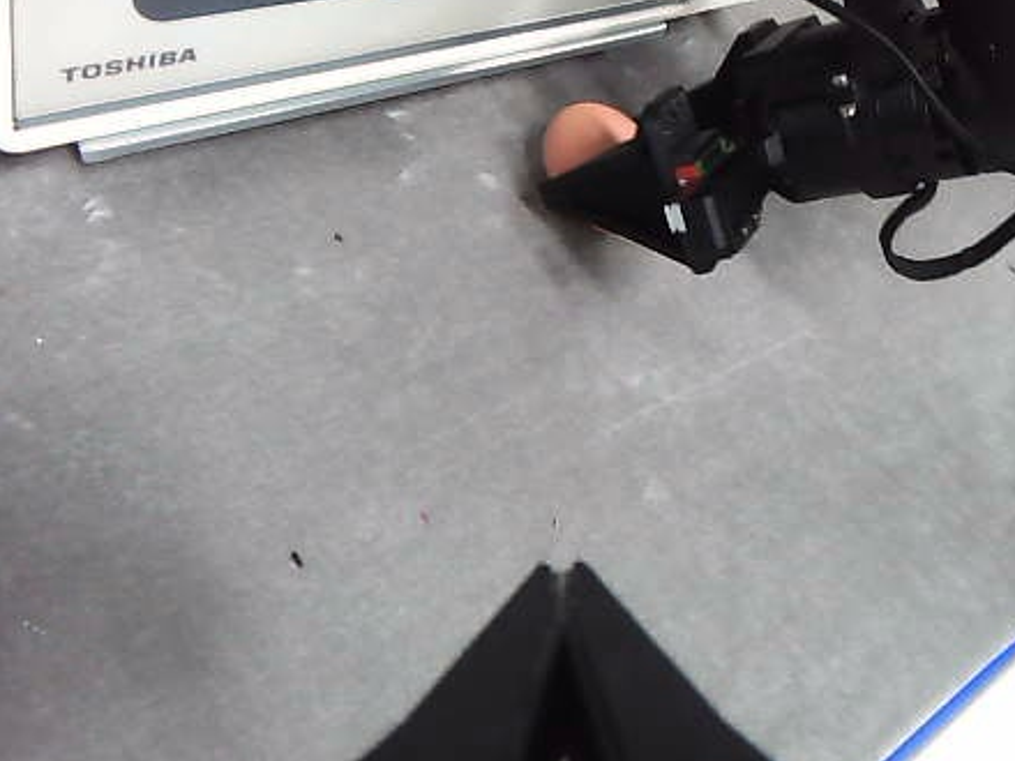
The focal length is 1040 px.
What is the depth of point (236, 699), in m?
0.293
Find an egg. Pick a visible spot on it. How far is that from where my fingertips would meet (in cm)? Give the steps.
Where the fingertips would meet: pixel (572, 591), depth ~ 12.3 cm
Egg: pixel (584, 130), depth ~ 42.5 cm
Ahead = object depth - fingertip depth = 42.5 - 12.3 = 30.2 cm
Right of the fingertips ~ 0.7 cm
Down from the fingertips ~ -11.5 cm
Total distance = sqrt(ahead**2 + right**2 + down**2) = sqrt(30.2**2 + 0.7**2 + (-11.5)**2) = 32.3 cm
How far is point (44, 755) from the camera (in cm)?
26.9
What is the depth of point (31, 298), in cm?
32.7
